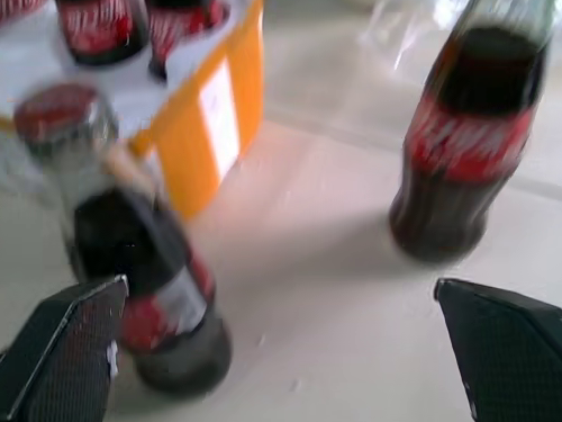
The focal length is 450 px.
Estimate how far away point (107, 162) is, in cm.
14.6
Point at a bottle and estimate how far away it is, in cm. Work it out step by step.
Position in the image: (468, 132)
Edge pixels: (420, 104), (526, 140)
Size in the image = √((526 − 420)² + (140 − 104)²) = 112 px
Actual size ≈ 5.1 cm
Depth = focal length × actual size ÷ size in the image = 450 × 5.1 ÷ 112 = 20.5 cm
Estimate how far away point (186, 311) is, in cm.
19.2
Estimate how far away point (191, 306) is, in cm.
19.3
